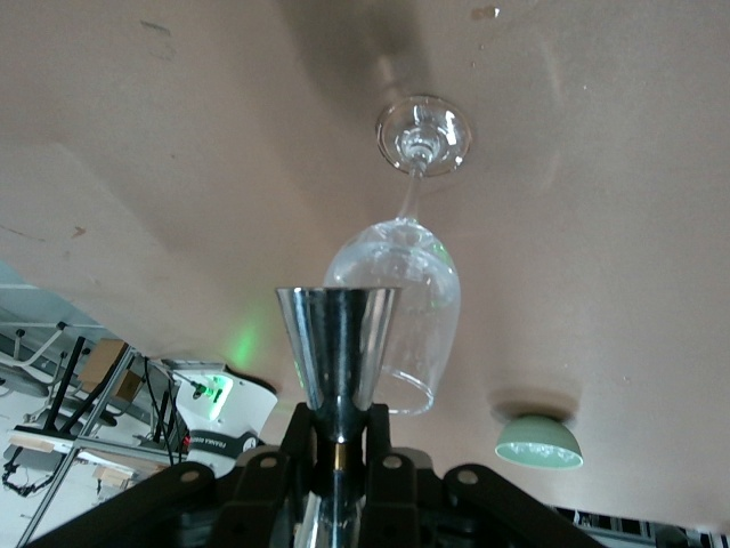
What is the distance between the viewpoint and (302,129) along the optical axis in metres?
0.342

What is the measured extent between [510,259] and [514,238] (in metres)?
0.031

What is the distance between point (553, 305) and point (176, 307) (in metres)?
0.521

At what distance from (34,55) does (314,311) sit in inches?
14.35

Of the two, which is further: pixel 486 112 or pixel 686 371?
pixel 686 371

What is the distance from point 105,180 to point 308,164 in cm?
22.8

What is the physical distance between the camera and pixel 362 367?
134 mm

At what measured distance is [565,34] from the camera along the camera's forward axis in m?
0.248

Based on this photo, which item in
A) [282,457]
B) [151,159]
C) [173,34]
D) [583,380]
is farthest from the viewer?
[583,380]

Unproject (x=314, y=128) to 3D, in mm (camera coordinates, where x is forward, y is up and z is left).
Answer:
(339, 115, 42)

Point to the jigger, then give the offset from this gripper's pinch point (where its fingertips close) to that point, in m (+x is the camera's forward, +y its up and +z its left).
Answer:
(339, 341), offset (-0.035, 0.044, -0.002)

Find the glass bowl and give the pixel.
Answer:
[402, 300]

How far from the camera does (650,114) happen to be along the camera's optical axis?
0.275m

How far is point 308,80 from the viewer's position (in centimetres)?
30.5

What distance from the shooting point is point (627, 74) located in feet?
0.848

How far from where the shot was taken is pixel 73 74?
34.2 centimetres

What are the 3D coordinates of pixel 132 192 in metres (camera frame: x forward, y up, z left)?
(0.451, 0.089, 0.242)

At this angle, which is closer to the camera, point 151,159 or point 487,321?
point 151,159

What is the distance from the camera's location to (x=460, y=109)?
30.0cm
